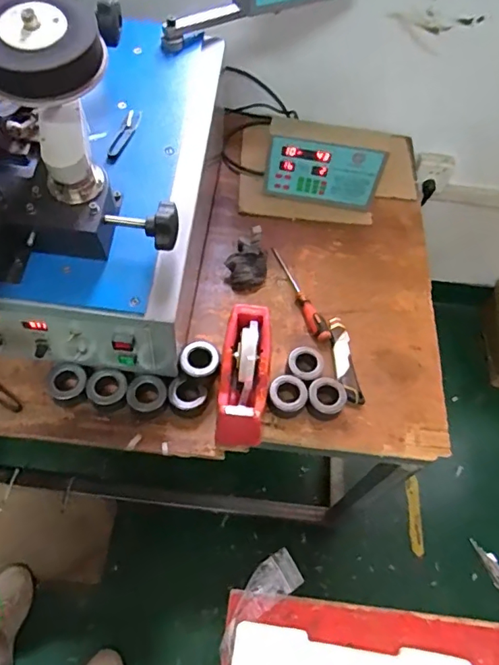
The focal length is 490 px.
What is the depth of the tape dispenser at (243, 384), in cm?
77.3
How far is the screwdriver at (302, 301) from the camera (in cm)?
90.5
